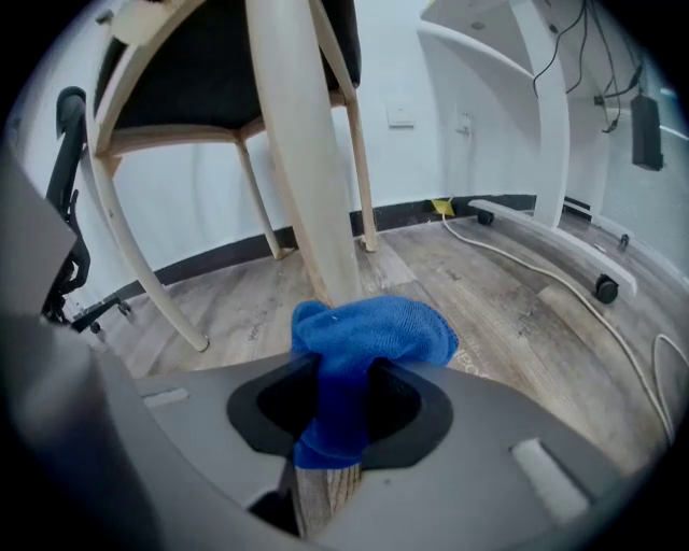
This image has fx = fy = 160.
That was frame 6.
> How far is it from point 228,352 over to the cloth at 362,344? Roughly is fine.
Somewhere around 0.27 m.
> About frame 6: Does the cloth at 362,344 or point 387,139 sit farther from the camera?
Looks like point 387,139.
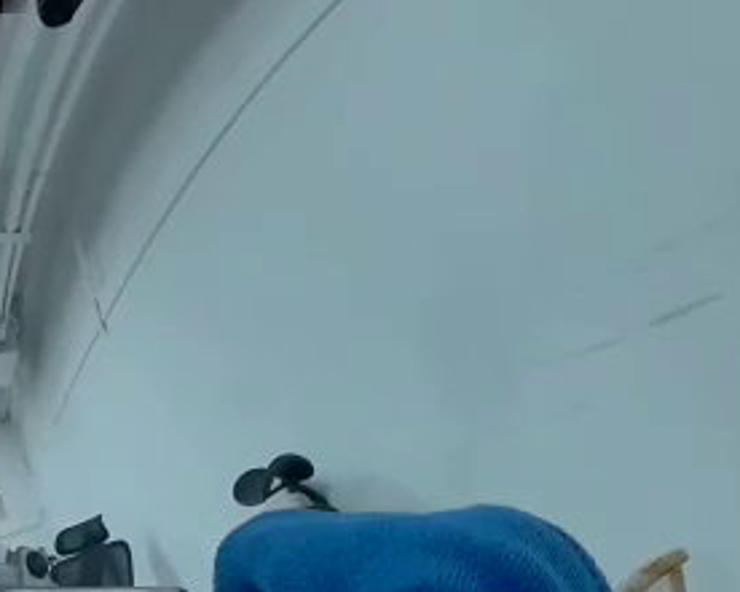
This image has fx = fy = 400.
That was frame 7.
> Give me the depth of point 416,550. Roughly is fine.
Estimated at 0.08 m.
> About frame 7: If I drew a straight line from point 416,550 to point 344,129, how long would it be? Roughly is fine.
It's about 1.08 m.
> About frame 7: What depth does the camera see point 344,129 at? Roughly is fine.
1.04 m or so.
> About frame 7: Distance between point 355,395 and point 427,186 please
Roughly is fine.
They're about 0.52 m apart.
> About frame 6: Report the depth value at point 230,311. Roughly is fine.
Looks like 0.32 m.
